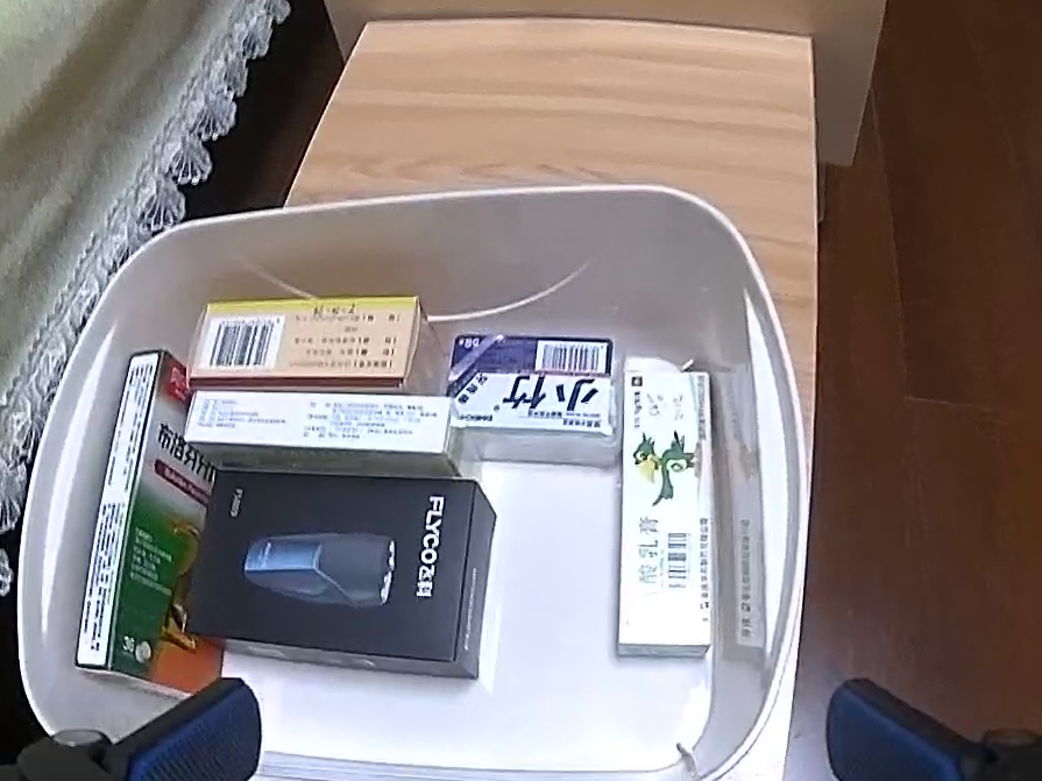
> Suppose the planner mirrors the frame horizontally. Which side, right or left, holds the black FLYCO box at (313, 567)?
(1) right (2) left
1
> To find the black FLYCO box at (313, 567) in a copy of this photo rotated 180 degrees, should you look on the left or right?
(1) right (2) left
1
